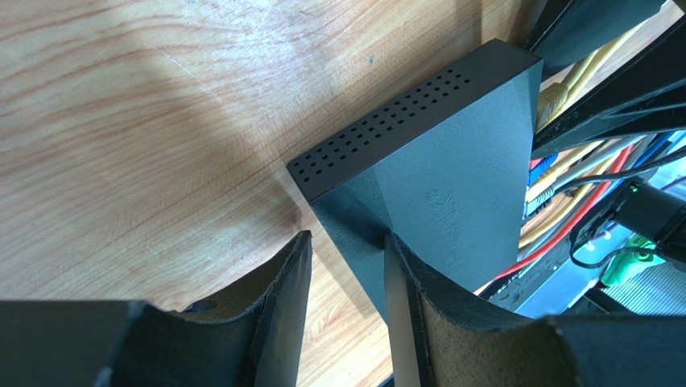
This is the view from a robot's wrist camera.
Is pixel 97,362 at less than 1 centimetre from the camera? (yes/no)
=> no
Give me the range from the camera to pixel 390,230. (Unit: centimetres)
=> 14.4 centimetres
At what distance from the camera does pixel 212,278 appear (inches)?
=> 5.6 inches
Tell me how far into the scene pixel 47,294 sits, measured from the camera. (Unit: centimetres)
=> 10.7 centimetres
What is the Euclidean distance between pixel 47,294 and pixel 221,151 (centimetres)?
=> 6.9 centimetres
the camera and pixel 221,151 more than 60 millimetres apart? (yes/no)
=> yes
